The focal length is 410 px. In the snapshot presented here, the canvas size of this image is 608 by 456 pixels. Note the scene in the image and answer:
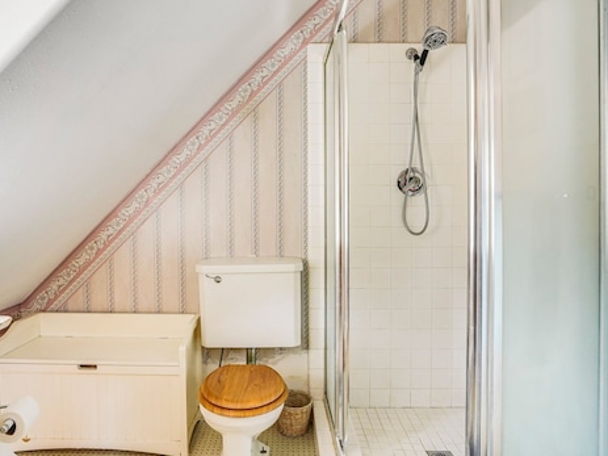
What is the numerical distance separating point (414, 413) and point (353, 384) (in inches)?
13.1

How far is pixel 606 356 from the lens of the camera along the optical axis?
4.04 feet

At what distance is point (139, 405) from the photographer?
5.85 feet

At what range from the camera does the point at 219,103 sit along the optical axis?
215cm

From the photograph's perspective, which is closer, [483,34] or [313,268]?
[483,34]

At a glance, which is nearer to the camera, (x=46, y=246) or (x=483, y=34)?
(x=483, y=34)

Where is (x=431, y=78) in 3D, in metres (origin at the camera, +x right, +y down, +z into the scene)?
(0.65, -0.77, 2.09)

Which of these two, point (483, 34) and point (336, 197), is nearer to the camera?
point (483, 34)

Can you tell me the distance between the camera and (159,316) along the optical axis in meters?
2.15

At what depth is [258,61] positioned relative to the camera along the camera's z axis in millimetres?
2130

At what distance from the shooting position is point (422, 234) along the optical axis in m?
2.16

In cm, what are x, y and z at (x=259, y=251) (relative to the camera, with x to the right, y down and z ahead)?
(-25, 13, 221)

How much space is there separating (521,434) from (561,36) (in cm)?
112

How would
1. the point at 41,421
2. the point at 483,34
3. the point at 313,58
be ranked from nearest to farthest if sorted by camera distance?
the point at 483,34, the point at 41,421, the point at 313,58

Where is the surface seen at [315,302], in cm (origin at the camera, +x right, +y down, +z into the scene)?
(6, 40, 222)

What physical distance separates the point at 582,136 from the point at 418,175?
0.97m

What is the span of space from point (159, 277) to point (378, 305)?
46.9 inches

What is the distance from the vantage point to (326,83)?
211 centimetres

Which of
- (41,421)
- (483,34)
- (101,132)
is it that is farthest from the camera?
(41,421)

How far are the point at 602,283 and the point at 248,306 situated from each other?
54.5 inches

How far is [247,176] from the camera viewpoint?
219 cm

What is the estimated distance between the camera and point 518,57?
3.72ft

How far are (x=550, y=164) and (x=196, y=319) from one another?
167cm
